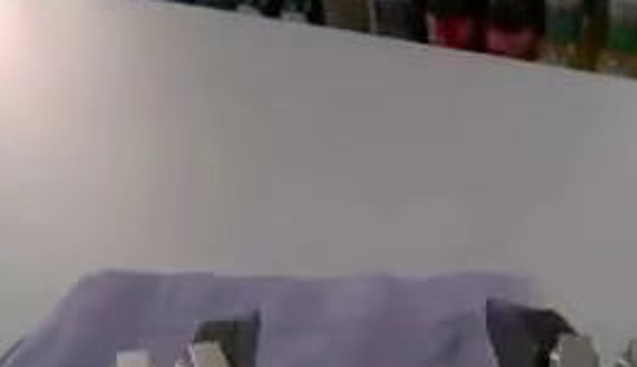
camera to point column 443, row 74 distance pls
In inches, please. ~13.6 inches
What distance separates point column 115, row 326 from the camera, in inches? ~10.2 inches
Check which of point column 545, row 6 and point column 222, row 6 is farther from the camera. point column 222, row 6
